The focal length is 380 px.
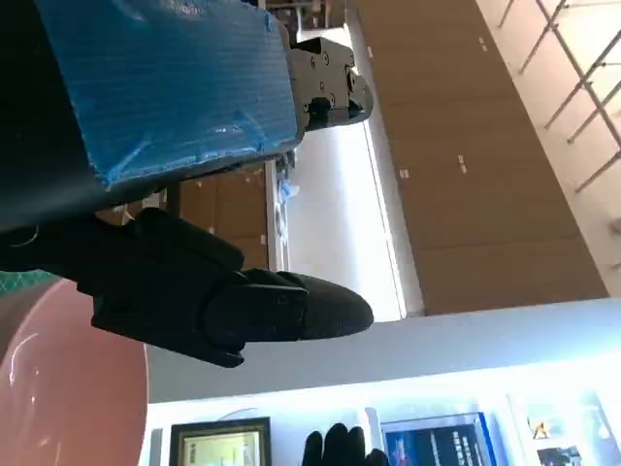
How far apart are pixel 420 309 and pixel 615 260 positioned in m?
1.310

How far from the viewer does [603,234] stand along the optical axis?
219.2 cm

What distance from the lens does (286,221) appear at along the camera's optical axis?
2252 mm

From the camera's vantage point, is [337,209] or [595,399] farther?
[337,209]

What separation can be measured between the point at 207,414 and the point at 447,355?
645mm

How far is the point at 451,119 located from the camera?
2140mm

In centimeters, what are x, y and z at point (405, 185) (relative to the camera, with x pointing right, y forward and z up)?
(49.7, 197.4, 25.7)

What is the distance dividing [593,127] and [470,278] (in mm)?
1640

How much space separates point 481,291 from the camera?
1.670 m

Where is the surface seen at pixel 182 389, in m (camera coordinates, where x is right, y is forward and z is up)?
(-0.316, 0.948, -0.386)

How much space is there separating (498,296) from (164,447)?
140.6 centimetres

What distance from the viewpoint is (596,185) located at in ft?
7.632

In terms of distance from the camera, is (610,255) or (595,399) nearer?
(595,399)

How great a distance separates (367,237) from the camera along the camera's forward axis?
2177mm

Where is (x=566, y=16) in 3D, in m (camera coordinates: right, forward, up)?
(1.875, 2.751, 1.601)

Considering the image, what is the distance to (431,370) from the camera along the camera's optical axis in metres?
0.928

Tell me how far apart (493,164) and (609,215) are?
89.9cm

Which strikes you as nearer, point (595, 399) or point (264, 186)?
point (595, 399)

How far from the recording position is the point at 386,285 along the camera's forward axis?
2.029m

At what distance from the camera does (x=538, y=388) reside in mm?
1036

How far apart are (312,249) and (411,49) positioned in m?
1.444

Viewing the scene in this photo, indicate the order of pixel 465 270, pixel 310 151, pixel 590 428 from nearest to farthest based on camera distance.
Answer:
pixel 590 428, pixel 465 270, pixel 310 151

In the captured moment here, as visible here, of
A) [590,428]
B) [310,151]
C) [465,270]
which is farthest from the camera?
[310,151]
